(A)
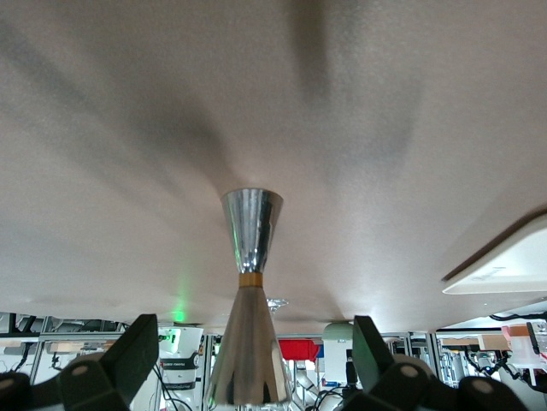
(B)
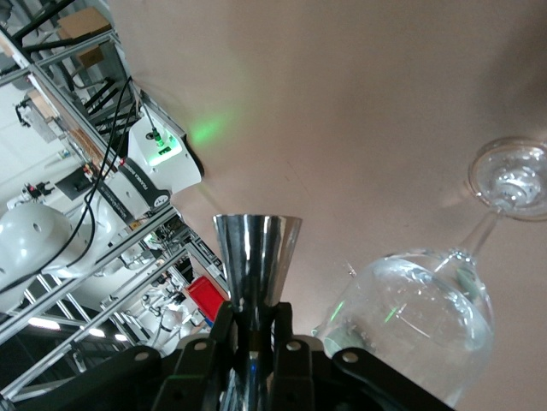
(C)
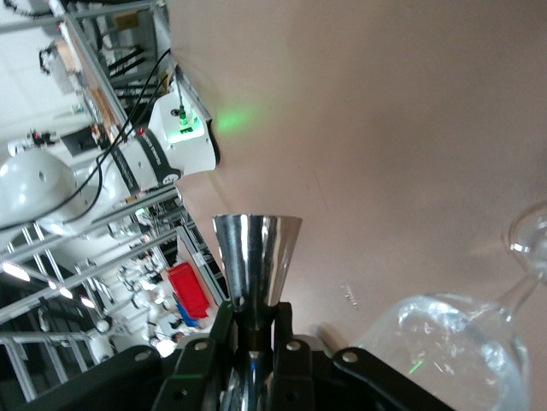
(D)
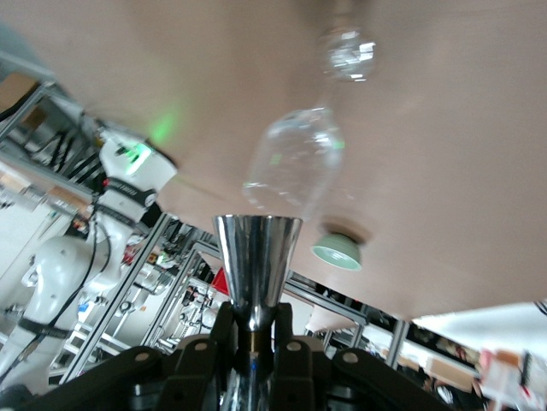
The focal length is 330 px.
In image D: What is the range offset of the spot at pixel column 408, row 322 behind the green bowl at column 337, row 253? 56.5 centimetres
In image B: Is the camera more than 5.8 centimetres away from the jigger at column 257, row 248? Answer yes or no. yes
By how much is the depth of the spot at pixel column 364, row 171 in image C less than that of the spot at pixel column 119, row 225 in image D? 45.7 centimetres
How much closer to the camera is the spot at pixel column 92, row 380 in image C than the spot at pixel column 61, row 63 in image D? 57.3 centimetres
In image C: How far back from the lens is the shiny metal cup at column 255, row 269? 14.3 centimetres
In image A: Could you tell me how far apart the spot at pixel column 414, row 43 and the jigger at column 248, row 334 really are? 14.7 centimetres
